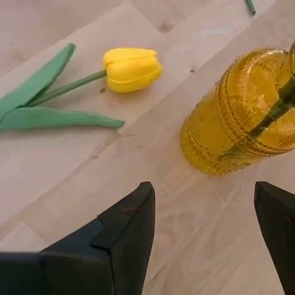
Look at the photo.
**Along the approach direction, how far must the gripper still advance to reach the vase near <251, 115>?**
Still 4.5 cm.

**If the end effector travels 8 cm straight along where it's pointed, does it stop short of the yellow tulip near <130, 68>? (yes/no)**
Yes.

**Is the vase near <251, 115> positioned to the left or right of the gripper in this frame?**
My answer: right.

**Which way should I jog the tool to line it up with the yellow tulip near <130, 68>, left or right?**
Left, I think.

